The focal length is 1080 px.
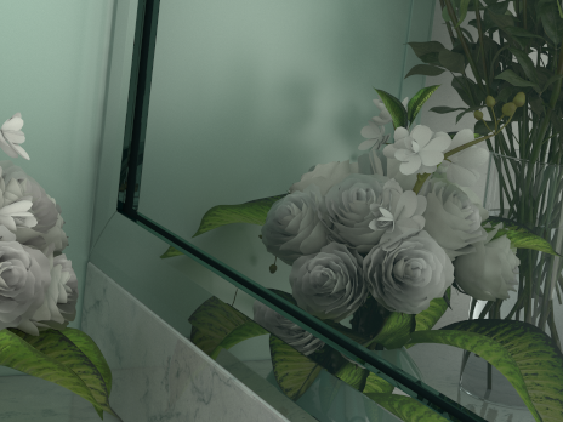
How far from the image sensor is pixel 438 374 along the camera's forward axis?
0.70 meters

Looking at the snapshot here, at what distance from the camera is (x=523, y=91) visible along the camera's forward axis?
626 mm

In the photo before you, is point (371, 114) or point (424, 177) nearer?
point (424, 177)

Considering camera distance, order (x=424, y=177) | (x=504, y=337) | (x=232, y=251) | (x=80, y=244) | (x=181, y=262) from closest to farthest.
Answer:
(x=504, y=337), (x=424, y=177), (x=232, y=251), (x=181, y=262), (x=80, y=244)

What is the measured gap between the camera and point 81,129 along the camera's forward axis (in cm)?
123

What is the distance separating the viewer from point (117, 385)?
3.84 feet

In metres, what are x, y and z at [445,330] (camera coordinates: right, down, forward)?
(0.11, 0.08, 0.69)

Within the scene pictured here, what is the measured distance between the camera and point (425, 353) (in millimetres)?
710

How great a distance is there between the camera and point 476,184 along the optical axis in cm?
66

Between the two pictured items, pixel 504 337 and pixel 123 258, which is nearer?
pixel 504 337

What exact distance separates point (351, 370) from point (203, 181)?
0.32m

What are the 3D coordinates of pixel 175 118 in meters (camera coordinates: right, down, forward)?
(-0.11, -0.09, 1.08)

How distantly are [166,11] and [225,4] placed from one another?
0.46 ft

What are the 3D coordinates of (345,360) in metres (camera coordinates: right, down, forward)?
(0.05, 0.11, 0.77)

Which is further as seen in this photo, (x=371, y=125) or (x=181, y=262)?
(x=181, y=262)

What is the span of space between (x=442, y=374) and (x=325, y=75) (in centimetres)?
26

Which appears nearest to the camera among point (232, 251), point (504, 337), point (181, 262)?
point (504, 337)

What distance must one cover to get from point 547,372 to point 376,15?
0.95ft

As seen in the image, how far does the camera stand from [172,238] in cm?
108

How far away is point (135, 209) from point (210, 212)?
0.63ft

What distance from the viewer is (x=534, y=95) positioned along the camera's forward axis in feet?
2.03

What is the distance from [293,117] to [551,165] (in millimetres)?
306

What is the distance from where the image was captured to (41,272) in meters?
0.91
